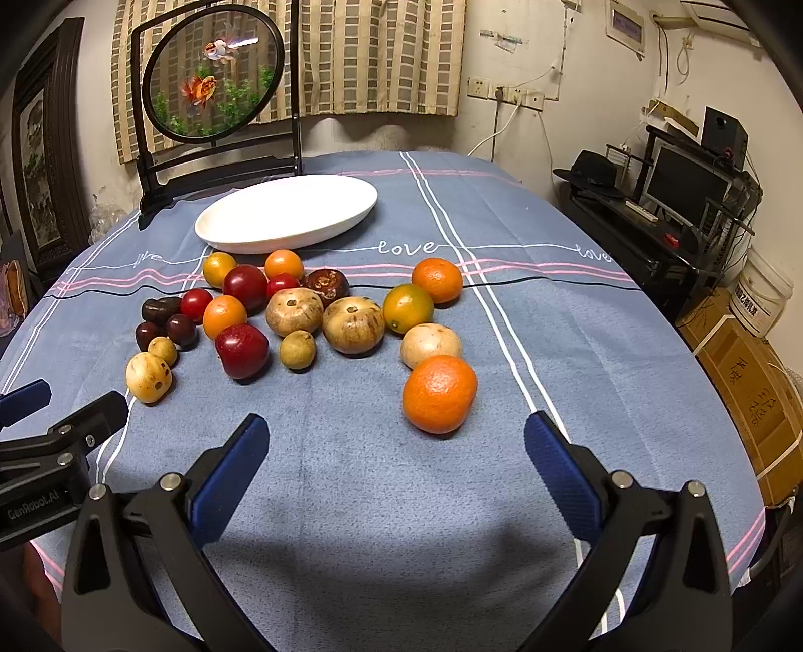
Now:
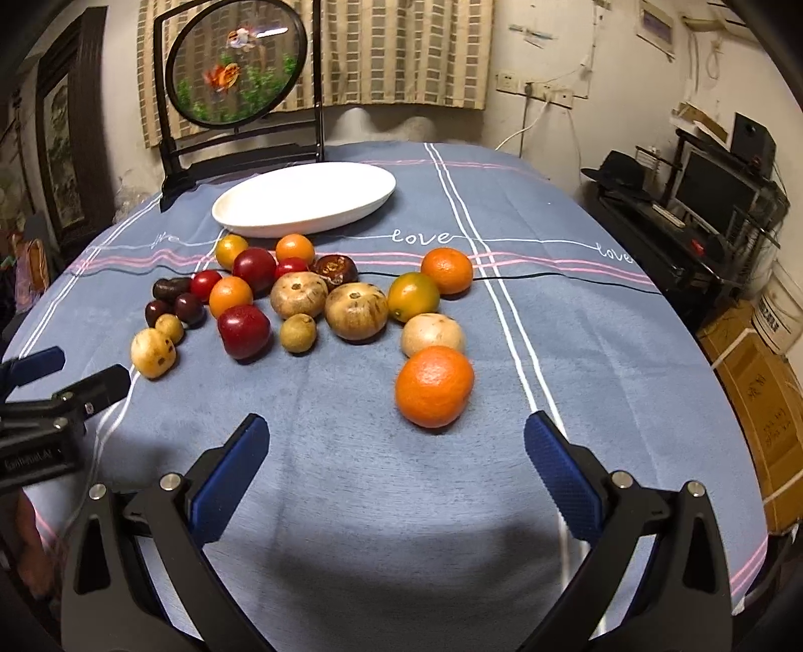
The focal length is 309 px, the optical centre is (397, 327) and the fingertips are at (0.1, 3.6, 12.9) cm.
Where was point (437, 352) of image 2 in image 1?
[441, 361]
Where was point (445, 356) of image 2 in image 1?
[449, 365]
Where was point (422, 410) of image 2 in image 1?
[432, 417]
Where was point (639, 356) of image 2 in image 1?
[624, 351]
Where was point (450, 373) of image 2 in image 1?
[456, 381]
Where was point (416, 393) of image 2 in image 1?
[426, 402]
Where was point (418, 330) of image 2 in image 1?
[417, 340]
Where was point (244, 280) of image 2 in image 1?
[236, 298]
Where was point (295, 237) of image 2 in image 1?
[283, 252]
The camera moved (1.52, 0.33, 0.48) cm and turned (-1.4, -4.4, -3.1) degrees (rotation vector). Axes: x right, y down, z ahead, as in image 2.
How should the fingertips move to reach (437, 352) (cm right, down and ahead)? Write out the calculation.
Match in image 1: (441, 361)
Lens distortion: small
Without the rotation = (441, 361) rotated by (1.4, 4.4, 3.1) degrees = (464, 357)
Shift in x = 464 - 437 = 27 px
Pixels from centre = 464 - 397 = 67 px
Depth = (focal length * move right - pixels from centre * move ahead) / shift = (309 * 1.52 - 67 * 0.48) / 27 = (469.68 - 32.16) / 27 = 437.52 / 27 = 16.2 cm
Right of the camera = (x - centre x) * depth / focal length = (437 - 397) * 16.2 / 309 = 2.1 cm
Down from the camera = (y - centre y) * depth / focal length = (352 - 327) * 16.2 / 309 = 1.3 cm
From the fingertips = (right, down, depth) - fingertips = (2.1, 1.3, 16.2) - (0.1, 3.6, 12.9) = (2.0, -2.3, 3.3) cm
Would the fingertips close on that exact spot? no
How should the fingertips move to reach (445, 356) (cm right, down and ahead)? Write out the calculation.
Match in image 1: (449, 365)
Lens distortion: small
Without the rotation = (449, 365) rotated by (1.4, 4.4, 3.1) degrees = (472, 361)
Shift in x = 472 - 445 = 27 px
Pixels from centre = 472 - 397 = 75 px
Depth = (focal length * move right - pixels from centre * move ahead) / shift = (309 * 1.52 - 75 * 0.48) / 27 = (469.68 - 36) / 27 = 433.68 / 27 = 16.1 cm
Right of the camera = (x - centre x) * depth / focal length = (445 - 397) * 16.1 / 309 = 2.5 cm
Down from the camera = (y - centre y) * depth / focal length = (356 - 327) * 16.1 / 309 = 1.5 cm
From the fingertips = (right, down, depth) - fingertips = (2.5, 1.5, 16.1) - (0.1, 3.6, 12.9) = (2.4, -2.1, 3.2) cm
Would the fingertips close on that exact spot? no
